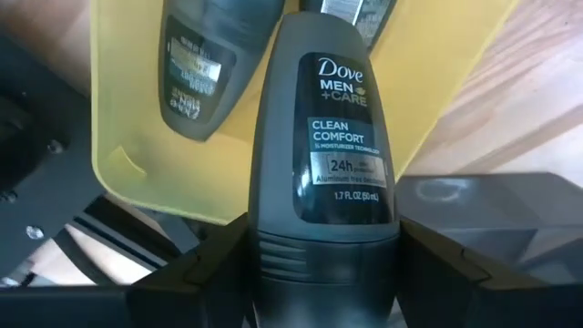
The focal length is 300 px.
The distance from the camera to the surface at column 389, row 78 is 0.172 meters.
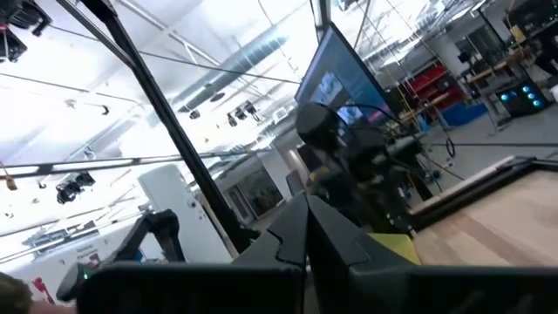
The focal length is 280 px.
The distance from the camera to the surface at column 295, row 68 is 5.040 meters.
